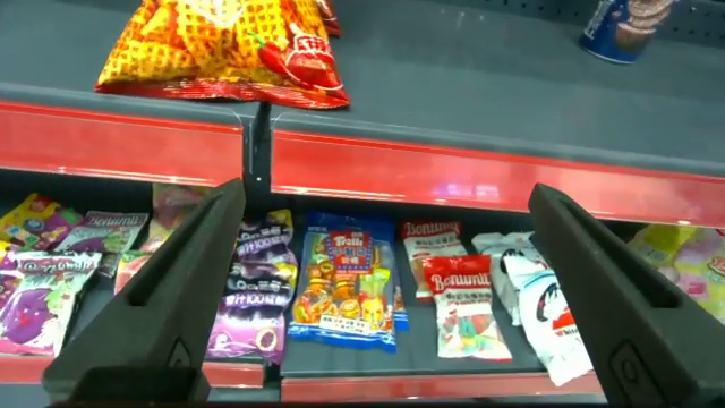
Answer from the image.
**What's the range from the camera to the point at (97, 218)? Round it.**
That's 23 inches.

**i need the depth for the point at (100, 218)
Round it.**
About 23 inches from the camera.

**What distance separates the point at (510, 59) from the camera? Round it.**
Estimated at 14 inches.

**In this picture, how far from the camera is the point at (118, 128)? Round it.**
About 8 inches from the camera.

